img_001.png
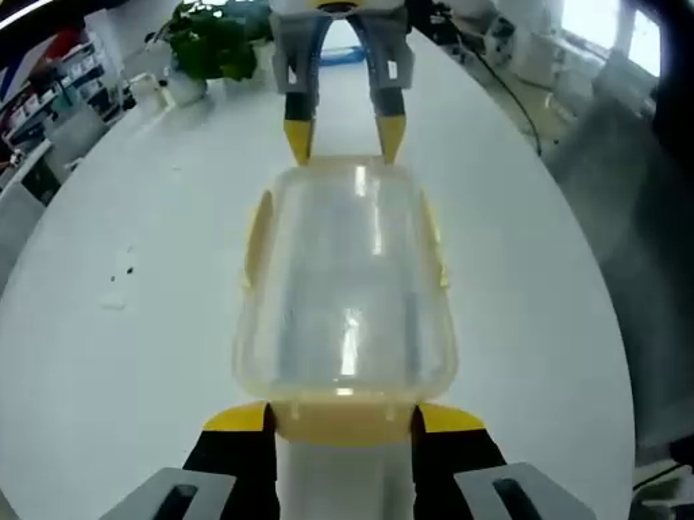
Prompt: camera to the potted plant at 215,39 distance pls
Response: 43.4 cm

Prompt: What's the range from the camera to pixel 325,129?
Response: 42.8 cm

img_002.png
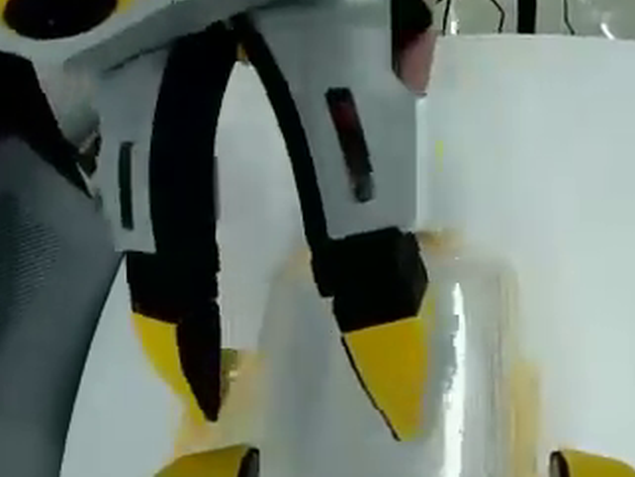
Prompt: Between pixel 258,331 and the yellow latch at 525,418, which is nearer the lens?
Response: The yellow latch at 525,418

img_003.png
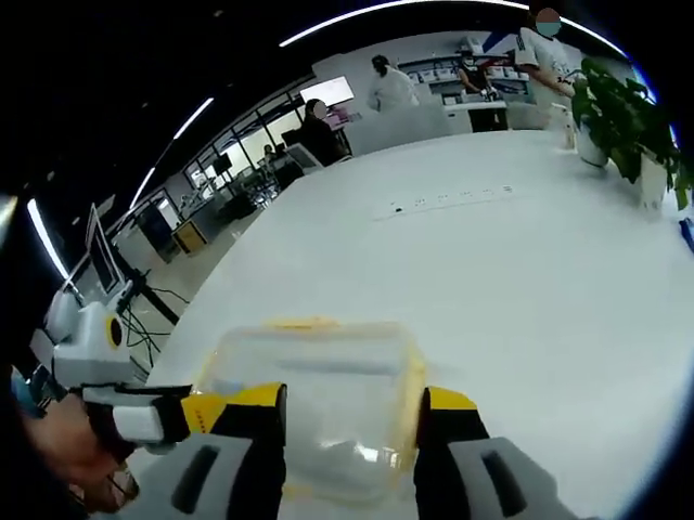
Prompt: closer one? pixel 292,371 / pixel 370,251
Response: Pixel 292,371

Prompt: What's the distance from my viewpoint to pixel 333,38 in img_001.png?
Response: 90.5 cm

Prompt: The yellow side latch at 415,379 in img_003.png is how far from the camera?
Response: 16.5 cm

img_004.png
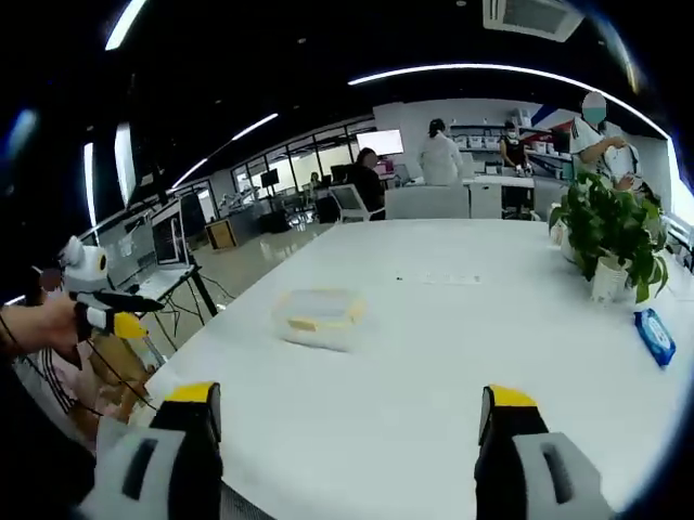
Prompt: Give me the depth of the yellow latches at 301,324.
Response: 42.5 cm

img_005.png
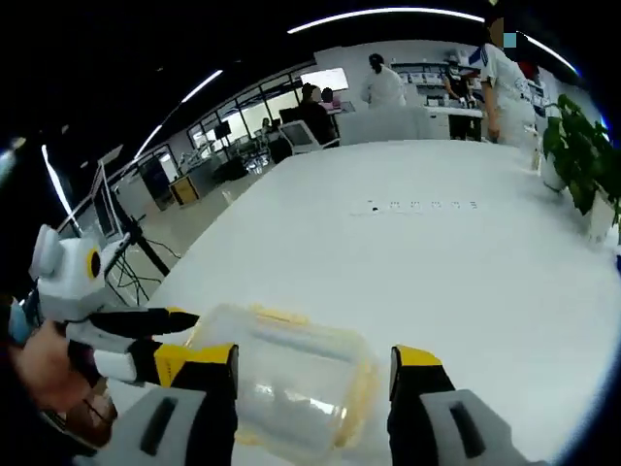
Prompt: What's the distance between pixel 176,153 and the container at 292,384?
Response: 670.7 cm

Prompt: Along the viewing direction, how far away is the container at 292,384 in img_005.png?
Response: 18.3 cm

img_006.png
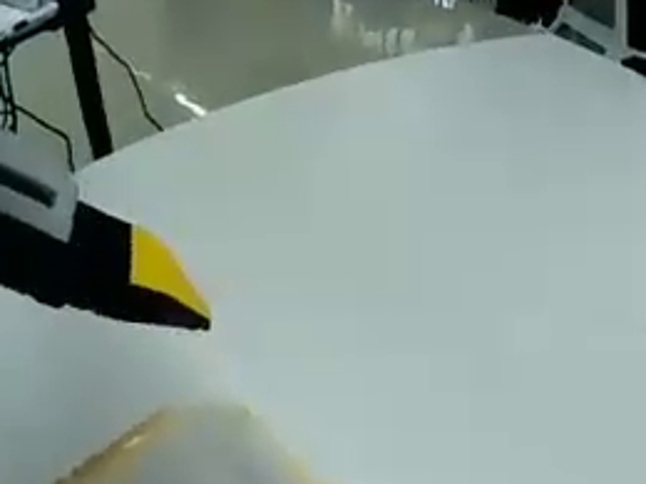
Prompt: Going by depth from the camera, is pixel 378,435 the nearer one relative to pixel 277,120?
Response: Yes

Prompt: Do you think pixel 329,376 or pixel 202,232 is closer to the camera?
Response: Pixel 329,376

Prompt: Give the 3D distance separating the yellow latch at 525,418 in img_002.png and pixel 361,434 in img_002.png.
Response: 8.8 cm

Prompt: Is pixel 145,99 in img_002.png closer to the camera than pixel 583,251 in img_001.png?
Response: Yes

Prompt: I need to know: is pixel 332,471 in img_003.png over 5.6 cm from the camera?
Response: Yes

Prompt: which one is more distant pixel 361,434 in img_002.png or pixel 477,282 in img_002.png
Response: Pixel 477,282 in img_002.png

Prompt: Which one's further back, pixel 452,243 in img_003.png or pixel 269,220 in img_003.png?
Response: Pixel 269,220 in img_003.png

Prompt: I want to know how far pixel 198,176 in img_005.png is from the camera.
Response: 406.9 cm

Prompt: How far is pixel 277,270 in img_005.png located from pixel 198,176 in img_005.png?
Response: 488.0 cm

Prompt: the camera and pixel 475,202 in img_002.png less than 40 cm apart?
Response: Yes

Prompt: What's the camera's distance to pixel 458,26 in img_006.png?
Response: 343.4 cm

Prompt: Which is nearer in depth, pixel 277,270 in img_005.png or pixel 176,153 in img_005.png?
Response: Pixel 277,270 in img_005.png

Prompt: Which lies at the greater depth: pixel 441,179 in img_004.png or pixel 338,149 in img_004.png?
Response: Pixel 338,149 in img_004.png

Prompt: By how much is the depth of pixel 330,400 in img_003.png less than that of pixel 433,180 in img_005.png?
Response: 24.8 cm

